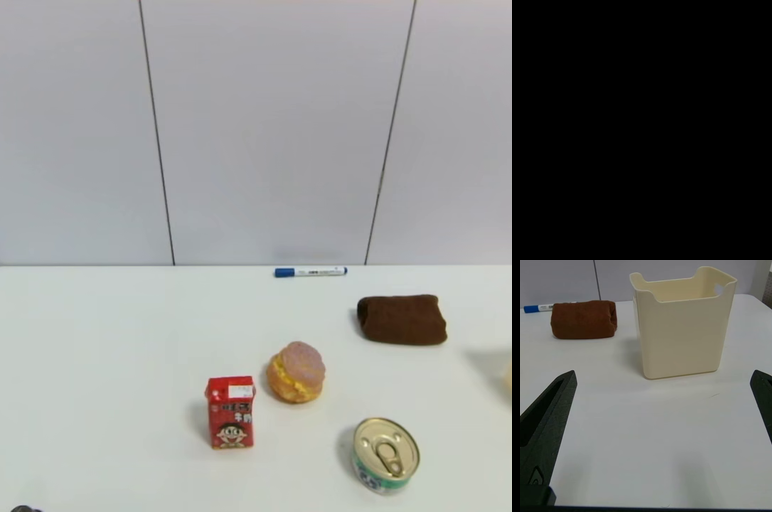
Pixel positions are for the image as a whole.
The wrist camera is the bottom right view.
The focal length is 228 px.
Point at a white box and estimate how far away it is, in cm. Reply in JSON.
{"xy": [682, 323], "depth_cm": 27.0}
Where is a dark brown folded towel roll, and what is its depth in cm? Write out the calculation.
Location: (584, 319)
Endpoints: (551, 321), (617, 318)
Size in pixels = √((617 − 551)² + (321 − 318)²) = 66 px
Real size ≈ 12.6 cm
Distance = focal length × real size ÷ size in pixels = 228 × 12.6 ÷ 66 = 43.5 cm
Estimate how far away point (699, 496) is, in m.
0.190
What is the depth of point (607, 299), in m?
0.613
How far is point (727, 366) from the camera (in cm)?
34.0
